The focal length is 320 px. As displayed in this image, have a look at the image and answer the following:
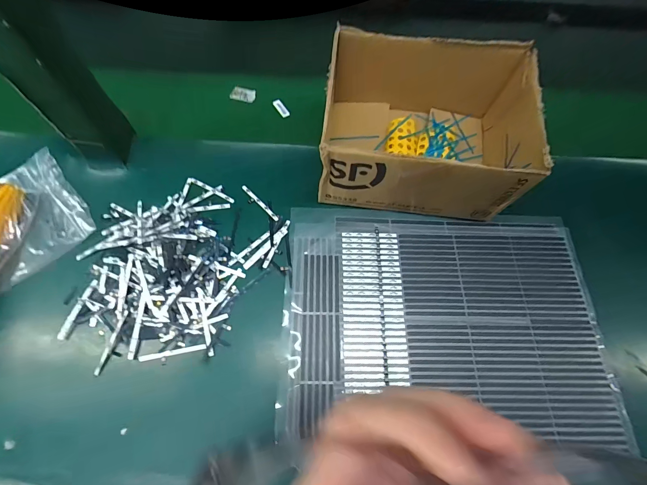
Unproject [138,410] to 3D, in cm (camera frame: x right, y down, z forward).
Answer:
(-16.2, 14.8, 28.2)

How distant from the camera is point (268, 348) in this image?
30.5 cm

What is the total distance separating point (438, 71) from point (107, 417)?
48.0 cm

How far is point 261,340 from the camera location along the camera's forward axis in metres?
0.306

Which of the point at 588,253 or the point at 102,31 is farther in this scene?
the point at 588,253

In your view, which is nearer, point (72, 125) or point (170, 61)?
point (72, 125)

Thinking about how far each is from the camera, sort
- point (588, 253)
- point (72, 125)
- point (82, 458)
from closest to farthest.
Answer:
1. point (82, 458)
2. point (72, 125)
3. point (588, 253)

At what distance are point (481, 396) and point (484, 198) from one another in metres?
0.186

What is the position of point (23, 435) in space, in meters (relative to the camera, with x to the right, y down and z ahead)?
(-0.255, 0.164, 0.273)

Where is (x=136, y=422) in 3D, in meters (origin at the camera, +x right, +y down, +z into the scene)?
(-0.162, 0.157, 0.279)

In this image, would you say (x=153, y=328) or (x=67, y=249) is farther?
(x=67, y=249)

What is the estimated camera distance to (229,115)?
44.5 cm

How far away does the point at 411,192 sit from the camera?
326mm

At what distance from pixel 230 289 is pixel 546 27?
0.676 metres

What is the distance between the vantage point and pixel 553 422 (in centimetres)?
28.5

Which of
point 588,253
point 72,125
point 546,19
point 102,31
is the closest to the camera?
point 72,125

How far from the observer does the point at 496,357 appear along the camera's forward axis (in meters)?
0.305

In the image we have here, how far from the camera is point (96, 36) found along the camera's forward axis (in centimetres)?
64.7

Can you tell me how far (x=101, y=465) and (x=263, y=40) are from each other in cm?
82.1

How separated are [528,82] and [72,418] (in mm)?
524

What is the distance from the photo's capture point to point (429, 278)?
13.24 inches

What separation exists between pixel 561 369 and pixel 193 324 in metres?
0.351

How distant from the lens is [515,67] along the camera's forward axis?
13.42 inches
